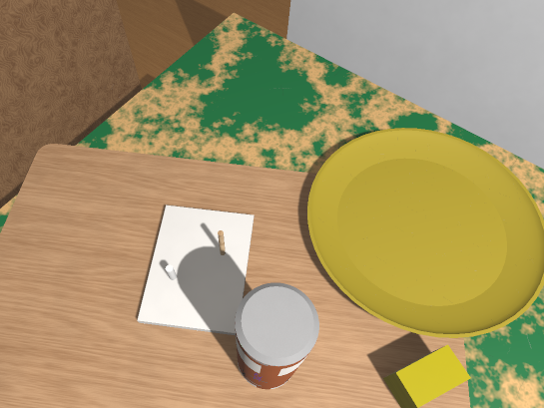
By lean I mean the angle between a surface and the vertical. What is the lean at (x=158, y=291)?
90 degrees
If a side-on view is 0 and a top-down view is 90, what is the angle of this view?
59 degrees
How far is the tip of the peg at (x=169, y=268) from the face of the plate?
0.8in
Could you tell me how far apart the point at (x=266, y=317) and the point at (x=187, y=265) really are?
6.6in
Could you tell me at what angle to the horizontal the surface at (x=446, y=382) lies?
0 degrees
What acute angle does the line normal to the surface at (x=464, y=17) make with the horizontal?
0 degrees
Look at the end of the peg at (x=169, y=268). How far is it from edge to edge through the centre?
0.3in
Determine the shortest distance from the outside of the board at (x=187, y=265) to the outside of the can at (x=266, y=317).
0.3in
